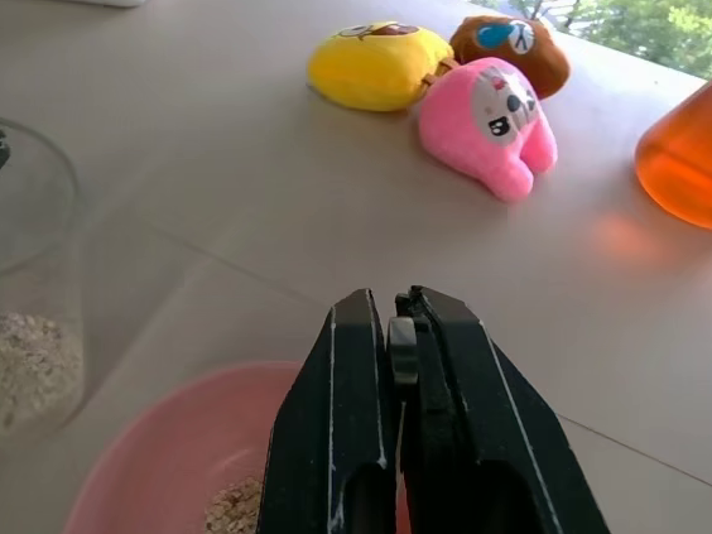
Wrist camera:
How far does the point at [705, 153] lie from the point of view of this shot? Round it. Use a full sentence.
The distance from the camera to the point at [705, 153] is 13 inches.

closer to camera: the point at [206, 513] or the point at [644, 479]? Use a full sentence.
Weighing the point at [206, 513] against the point at [644, 479] for camera distance, the nearer is the point at [206, 513].

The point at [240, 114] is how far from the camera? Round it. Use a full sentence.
The estimated depth of the point at [240, 114] from the camera is 14 inches.

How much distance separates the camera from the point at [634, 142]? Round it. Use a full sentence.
The camera sees the point at [634, 142] at a depth of 15 inches.

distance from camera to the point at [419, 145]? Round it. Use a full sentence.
The scene depth at the point at [419, 145] is 14 inches.

